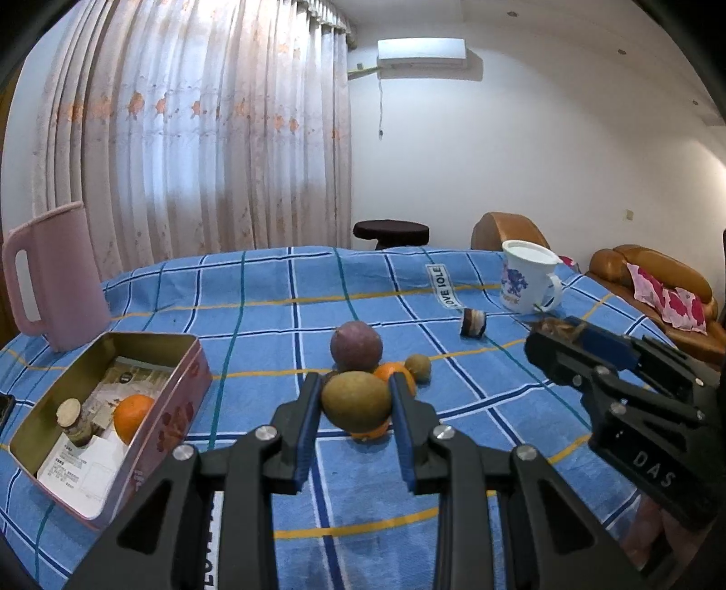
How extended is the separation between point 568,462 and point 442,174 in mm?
2563

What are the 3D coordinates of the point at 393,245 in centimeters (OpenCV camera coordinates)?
(29.5, -50.6, 211.2)

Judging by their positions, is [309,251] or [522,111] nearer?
[309,251]

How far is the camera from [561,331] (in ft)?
0.393

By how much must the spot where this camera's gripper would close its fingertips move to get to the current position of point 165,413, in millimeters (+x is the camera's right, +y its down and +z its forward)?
(-137, 40, 26)

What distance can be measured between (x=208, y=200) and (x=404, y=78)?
84.65 inches

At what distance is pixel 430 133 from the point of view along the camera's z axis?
6.839ft

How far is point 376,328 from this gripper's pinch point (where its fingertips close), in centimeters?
21.0

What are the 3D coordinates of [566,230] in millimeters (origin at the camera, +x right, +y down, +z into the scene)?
(2041, -774, 2036)

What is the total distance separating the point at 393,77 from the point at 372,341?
9.159 feet

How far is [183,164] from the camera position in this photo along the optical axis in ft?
3.092

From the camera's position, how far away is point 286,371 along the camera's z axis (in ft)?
0.864

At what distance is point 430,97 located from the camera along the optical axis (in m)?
1.919

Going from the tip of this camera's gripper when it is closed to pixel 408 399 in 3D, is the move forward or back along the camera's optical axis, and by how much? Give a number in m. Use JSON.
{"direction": "back", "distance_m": 0.033}

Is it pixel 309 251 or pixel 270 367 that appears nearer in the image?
pixel 270 367

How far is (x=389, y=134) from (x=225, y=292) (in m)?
2.454

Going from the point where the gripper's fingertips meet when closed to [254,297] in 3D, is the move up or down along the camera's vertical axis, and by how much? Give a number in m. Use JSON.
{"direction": "up", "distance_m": 0.055}

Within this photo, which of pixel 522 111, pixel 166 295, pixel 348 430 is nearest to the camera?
pixel 348 430

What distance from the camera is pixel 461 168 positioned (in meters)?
2.149

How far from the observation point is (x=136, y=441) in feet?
0.387

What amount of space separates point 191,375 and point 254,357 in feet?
0.269

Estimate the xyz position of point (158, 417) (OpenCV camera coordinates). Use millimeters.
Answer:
(-137, 74, 147)

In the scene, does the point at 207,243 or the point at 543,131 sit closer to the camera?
the point at 207,243

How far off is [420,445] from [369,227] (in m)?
2.114

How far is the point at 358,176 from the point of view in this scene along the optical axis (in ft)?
7.923

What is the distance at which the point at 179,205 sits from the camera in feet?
3.314

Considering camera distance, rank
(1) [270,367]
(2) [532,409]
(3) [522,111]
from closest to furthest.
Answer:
(2) [532,409] < (1) [270,367] < (3) [522,111]
